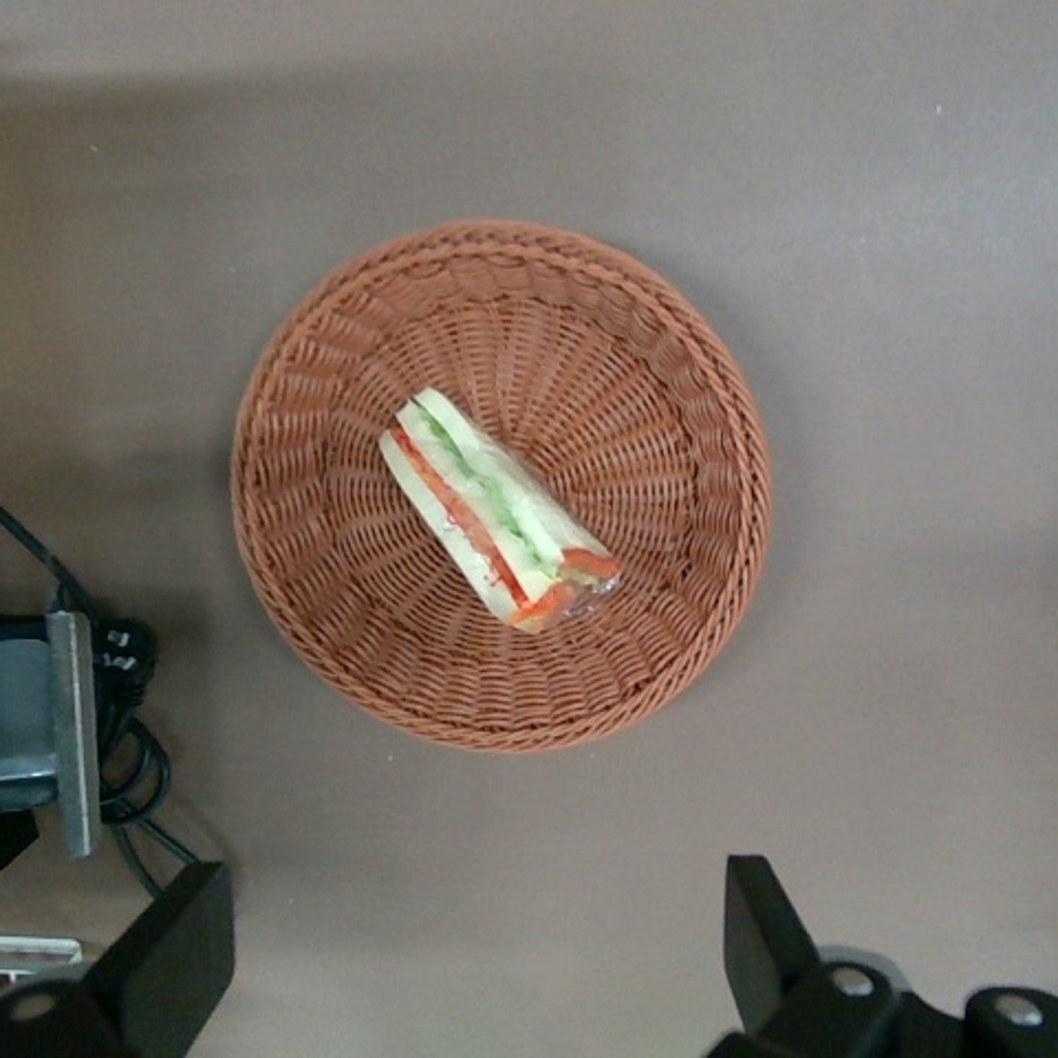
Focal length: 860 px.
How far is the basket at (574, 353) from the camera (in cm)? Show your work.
Physical span ≈ 29.4 cm
Opposite edges: (310, 295), (692, 677)
Span in pixels = √((692 - 310)² + (677 - 295)²) = 540 px
Distance = focal length × physical span / span in pixels = 860 × 29.4 / 540 = 46.8 cm
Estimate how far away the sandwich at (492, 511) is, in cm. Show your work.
Physical span ≈ 5.9 cm
Opposite edges: (450, 554), (530, 474)
Span in pixels = √((530 - 450)² + (554 - 474)²) = 113 px
Distance = focal length × physical span / span in pixels = 860 × 5.9 / 113 = 44.9 cm
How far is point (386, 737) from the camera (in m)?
0.564
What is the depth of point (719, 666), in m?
0.547
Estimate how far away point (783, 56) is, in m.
0.462
